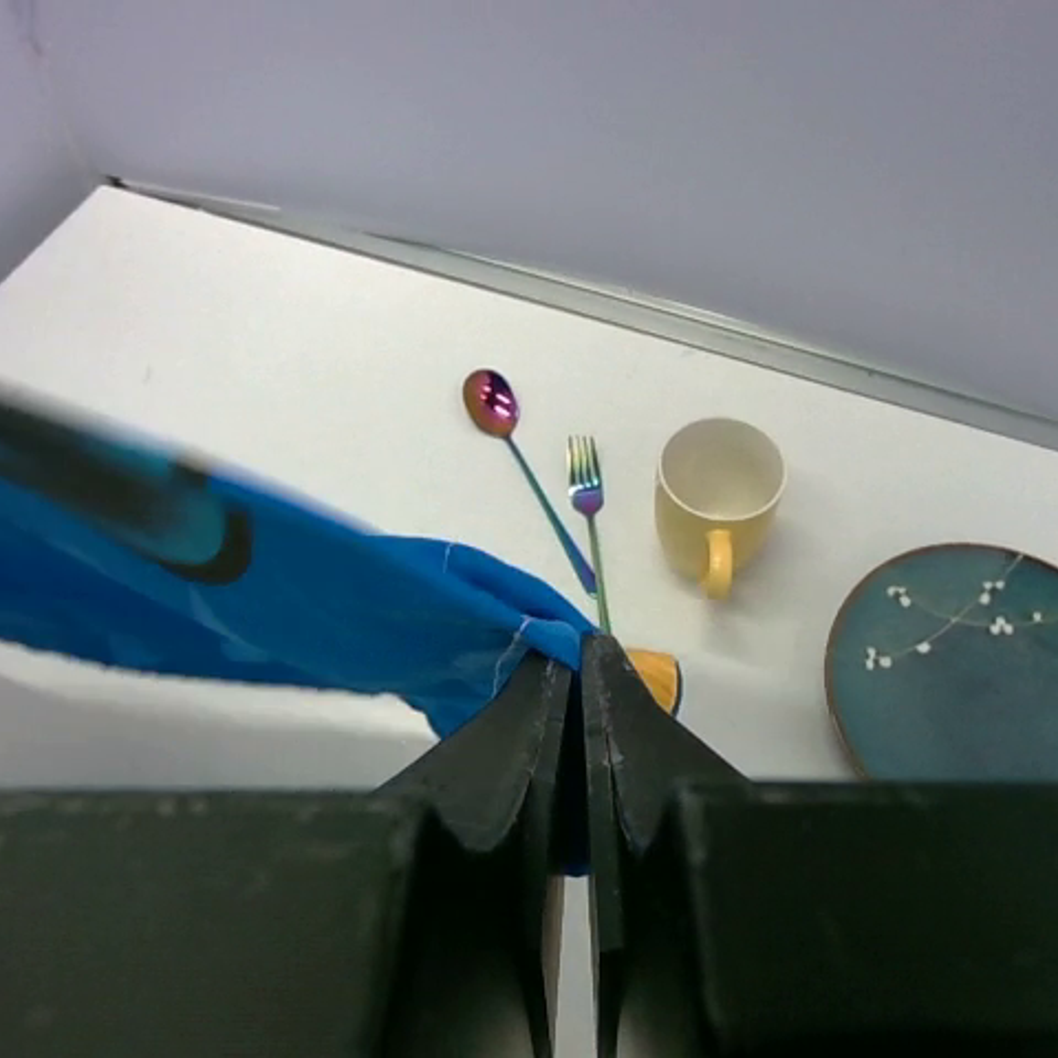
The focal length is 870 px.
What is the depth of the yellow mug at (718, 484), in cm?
57.8
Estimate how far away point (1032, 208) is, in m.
0.561
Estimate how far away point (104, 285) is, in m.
0.774
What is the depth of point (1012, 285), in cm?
61.2
